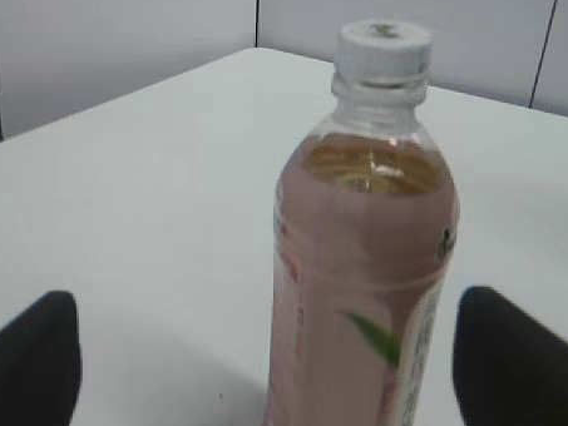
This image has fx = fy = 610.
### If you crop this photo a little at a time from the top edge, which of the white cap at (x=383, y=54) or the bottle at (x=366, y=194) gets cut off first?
the white cap

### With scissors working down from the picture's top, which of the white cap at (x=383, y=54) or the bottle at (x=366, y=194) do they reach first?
the white cap

